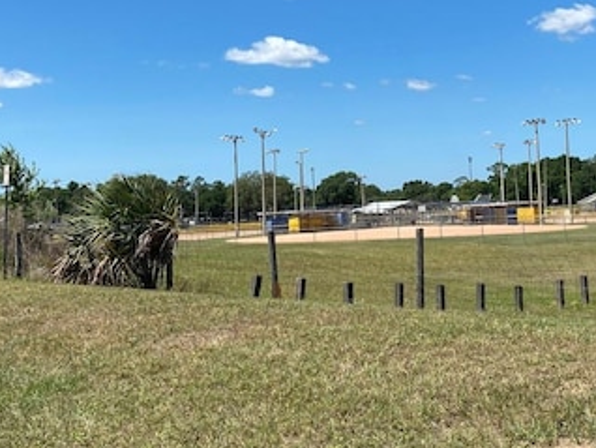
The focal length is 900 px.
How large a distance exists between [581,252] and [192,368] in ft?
93.1

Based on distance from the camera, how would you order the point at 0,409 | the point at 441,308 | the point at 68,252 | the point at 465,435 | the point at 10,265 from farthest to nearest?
the point at 10,265 → the point at 68,252 → the point at 441,308 → the point at 0,409 → the point at 465,435

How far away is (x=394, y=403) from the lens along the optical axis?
549 cm

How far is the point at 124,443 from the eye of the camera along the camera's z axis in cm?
552

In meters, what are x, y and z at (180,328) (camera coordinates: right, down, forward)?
(-1.02, 0.92, 8.15)

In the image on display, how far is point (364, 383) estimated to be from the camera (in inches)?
234

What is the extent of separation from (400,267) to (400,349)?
19136 mm

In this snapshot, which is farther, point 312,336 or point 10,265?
point 10,265

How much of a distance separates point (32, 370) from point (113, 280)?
21.1 ft

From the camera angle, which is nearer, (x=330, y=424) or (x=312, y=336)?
(x=330, y=424)

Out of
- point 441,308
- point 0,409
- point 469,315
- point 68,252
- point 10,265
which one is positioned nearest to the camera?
point 0,409

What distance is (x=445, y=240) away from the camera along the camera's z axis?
4527 cm

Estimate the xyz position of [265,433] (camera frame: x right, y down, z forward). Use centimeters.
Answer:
(-18, 120, 531)

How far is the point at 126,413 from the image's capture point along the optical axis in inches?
237

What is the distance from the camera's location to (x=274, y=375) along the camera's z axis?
20.9 feet

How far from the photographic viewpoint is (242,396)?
6.01m

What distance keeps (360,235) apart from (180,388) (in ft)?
166

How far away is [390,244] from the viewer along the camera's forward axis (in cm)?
4117

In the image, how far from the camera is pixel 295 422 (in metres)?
5.42

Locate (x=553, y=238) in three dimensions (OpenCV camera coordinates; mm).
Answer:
(12571, 766, 43444)

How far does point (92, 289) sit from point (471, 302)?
6857mm

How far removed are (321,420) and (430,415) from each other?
64 cm

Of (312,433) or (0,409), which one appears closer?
(312,433)
